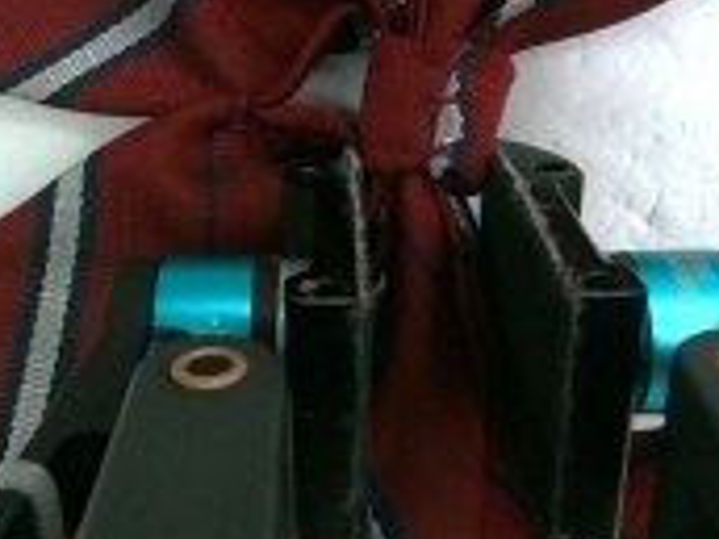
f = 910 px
* **pixel 365,265 camera distance:** 8.1 cm
* **depth of pixel 482,332:** 9.1 cm
* **lens-to-pixel 645,319 distance:** 7.4 cm
* **depth of pixel 503,499:** 9.1 cm
* **range to pixel 336,428:** 7.9 cm
* **pixel 94,114 depth (from camera):** 9.6 cm
